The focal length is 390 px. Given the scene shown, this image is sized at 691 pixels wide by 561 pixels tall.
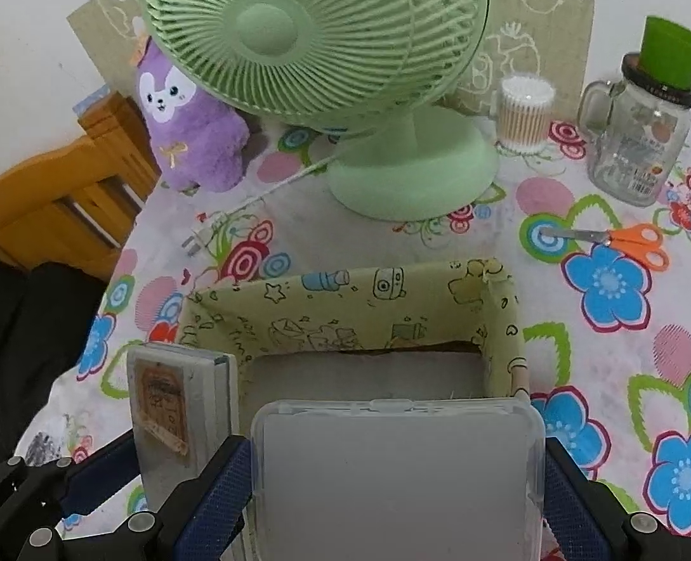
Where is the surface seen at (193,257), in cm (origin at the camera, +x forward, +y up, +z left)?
(40.3, 2.8, 16.5)

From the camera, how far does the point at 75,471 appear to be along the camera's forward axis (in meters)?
0.105

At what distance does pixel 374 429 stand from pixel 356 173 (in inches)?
12.37

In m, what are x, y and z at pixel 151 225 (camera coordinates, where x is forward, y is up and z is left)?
(0.461, 0.078, 0.251)

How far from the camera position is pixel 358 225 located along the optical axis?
36.8 centimetres

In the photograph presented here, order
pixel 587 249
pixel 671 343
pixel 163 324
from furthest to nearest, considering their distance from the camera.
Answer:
pixel 163 324 > pixel 587 249 > pixel 671 343

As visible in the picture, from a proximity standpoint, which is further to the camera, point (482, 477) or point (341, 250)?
point (341, 250)

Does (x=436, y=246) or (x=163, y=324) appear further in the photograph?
(x=163, y=324)

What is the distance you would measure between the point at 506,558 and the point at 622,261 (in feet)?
0.982

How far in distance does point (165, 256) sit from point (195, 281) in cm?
7.1

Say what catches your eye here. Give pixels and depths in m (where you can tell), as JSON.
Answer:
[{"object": "table", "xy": [617, 284], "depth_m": 0.271}, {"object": "soft green box", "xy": [357, 291], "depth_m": 0.218}, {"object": "flat clear case", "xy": [396, 499]}, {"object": "big green fan", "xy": [319, 17], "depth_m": 0.165}]

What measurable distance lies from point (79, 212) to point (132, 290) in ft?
1.484

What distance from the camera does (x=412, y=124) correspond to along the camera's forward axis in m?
0.350

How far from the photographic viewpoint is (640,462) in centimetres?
19.4

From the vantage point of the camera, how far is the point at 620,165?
0.285 metres

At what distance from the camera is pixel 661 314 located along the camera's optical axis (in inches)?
9.69

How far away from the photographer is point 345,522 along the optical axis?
9.4 centimetres

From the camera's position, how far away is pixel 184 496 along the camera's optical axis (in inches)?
3.15
